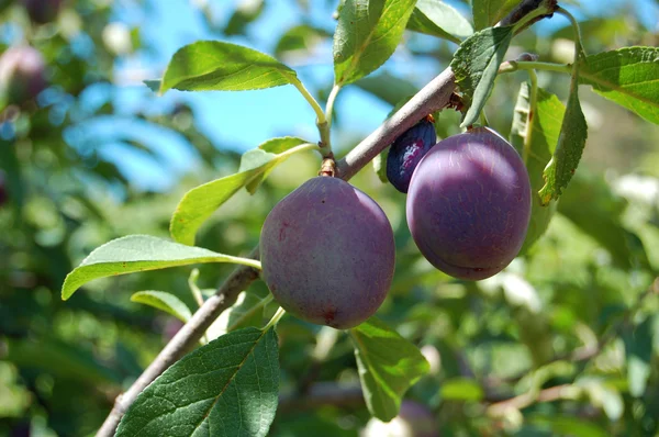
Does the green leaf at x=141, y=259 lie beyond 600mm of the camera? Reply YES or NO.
NO
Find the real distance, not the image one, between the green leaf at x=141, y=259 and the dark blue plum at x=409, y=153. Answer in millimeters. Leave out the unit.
93
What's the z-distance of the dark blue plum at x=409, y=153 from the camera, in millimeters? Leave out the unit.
345
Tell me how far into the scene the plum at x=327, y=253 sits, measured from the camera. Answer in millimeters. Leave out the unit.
311
